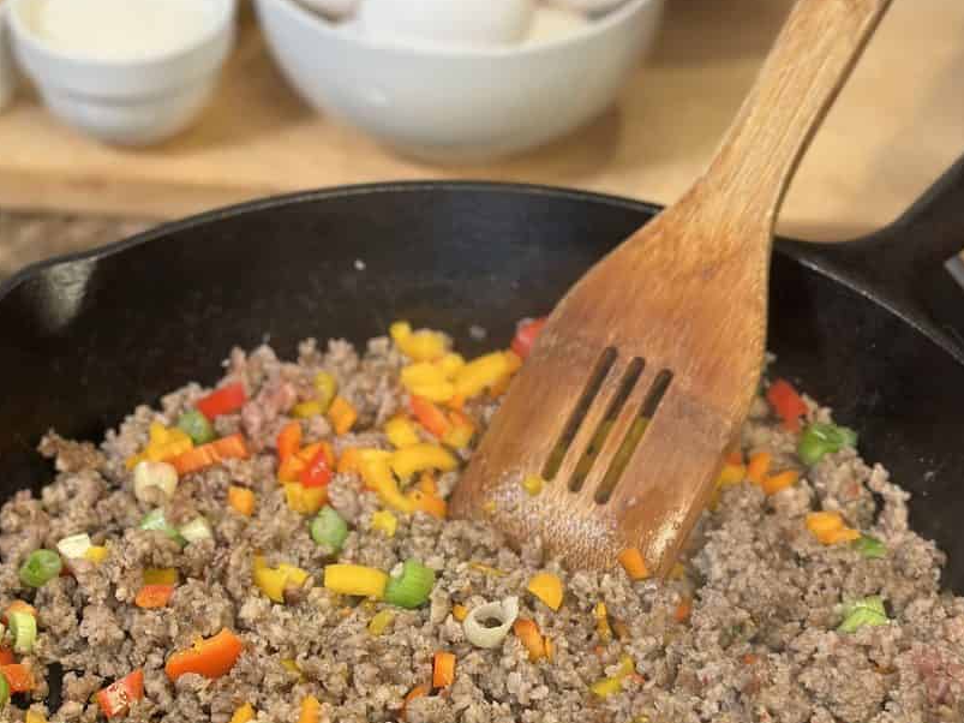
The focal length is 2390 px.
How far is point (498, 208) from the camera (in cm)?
71.7
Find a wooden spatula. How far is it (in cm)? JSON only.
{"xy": [690, 288], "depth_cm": 67.9}
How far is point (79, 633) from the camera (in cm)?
66.5
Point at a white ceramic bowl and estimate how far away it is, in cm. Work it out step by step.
Pixel: (461, 77)
Endpoints: (283, 70), (648, 47)
Size in pixels = √((648 - 283)² + (70 - 47)²) = 366 px
Physical size ≈ 12.3 cm
Depth = focal length · physical size / size in pixels = 2390 · 12.3 / 366 = 80.3 cm
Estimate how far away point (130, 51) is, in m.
0.82
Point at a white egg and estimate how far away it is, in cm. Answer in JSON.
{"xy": [449, 0], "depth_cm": 78.5}
